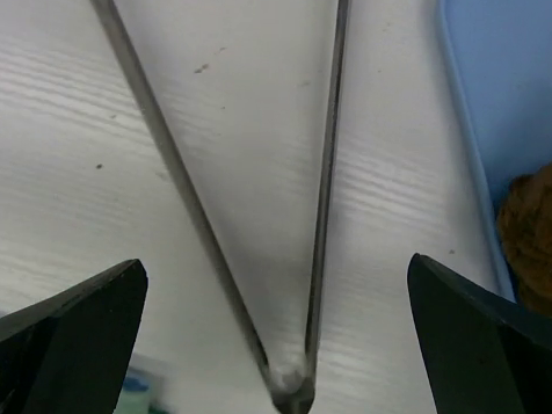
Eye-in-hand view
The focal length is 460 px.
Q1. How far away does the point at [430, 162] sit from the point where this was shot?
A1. 212 mm.

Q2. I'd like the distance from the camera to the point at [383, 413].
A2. 225 mm.

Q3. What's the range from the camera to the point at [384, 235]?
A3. 215 mm.

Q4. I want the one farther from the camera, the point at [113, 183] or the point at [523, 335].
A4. The point at [113, 183].

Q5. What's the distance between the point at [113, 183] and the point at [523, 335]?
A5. 176 mm.

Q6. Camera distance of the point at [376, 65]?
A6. 207 mm.

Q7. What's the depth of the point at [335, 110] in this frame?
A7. 208 mm.

